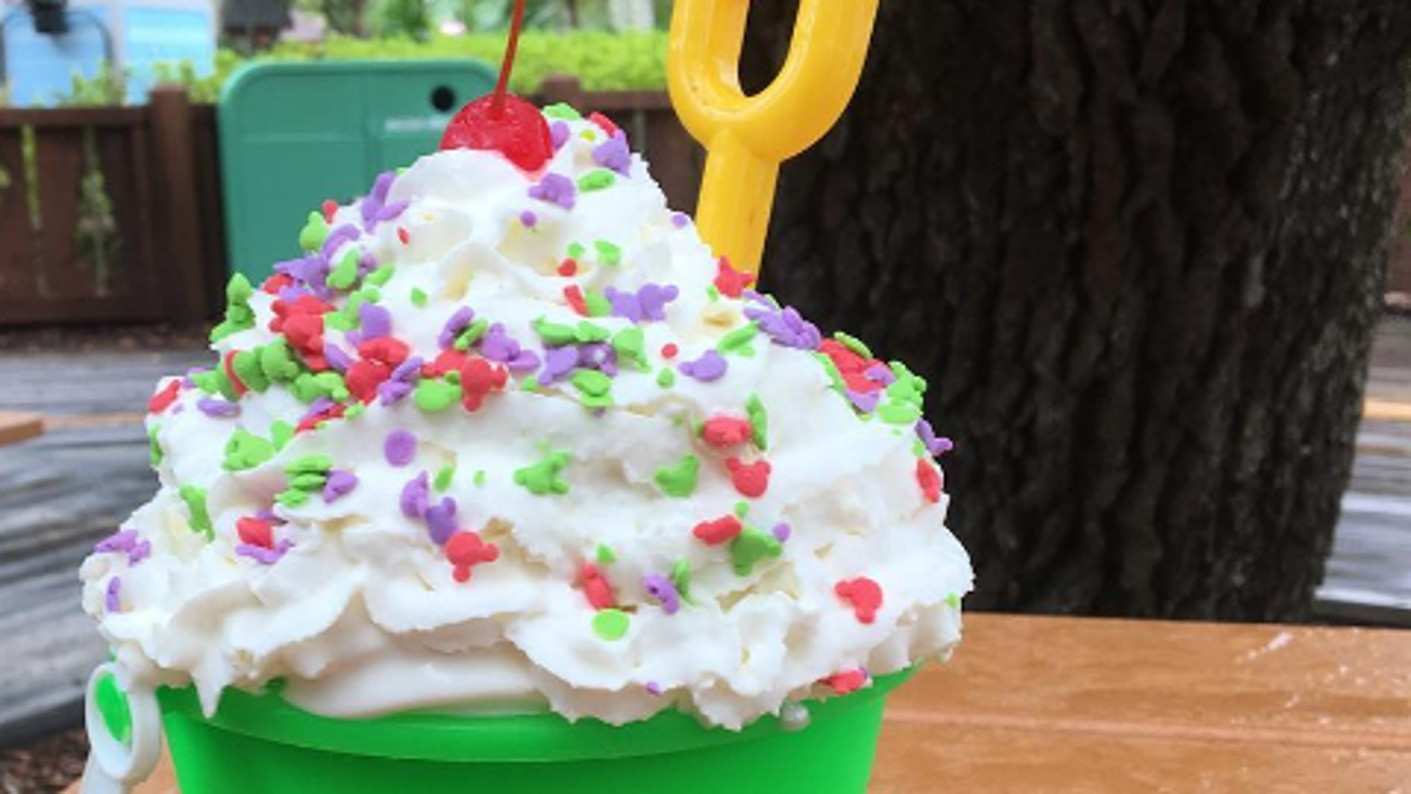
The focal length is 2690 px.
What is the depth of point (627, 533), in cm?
49.1
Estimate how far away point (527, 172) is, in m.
0.555
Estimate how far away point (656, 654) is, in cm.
47.6
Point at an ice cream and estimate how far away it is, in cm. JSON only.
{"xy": [533, 471], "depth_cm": 48.9}
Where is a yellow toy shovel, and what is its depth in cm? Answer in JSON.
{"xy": [803, 74], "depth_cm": 55.8}
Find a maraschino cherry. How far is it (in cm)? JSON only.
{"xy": [501, 107], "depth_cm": 56.2}
